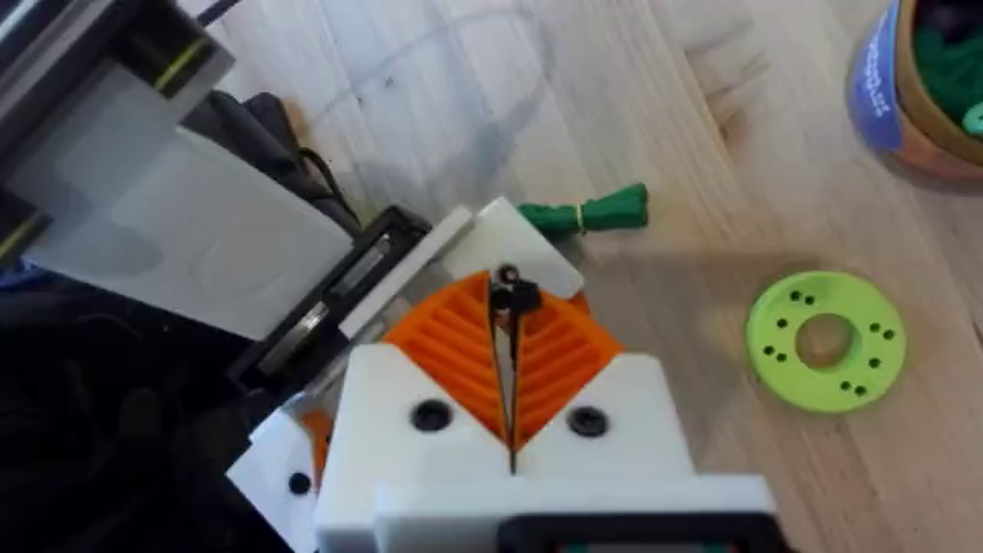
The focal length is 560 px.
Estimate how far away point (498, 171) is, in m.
0.409
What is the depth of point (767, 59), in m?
0.368
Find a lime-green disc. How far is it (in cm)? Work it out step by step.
Location: (837, 389)
Opposite edges: (826, 272), (826, 412)
Span in the image = 412 − 272 = 140 px
True span ≈ 8.7 cm
Distance = focal length × true span ÷ span in the image = 560 × 8.7 ÷ 140 = 34.8 cm
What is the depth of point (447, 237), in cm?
22.6
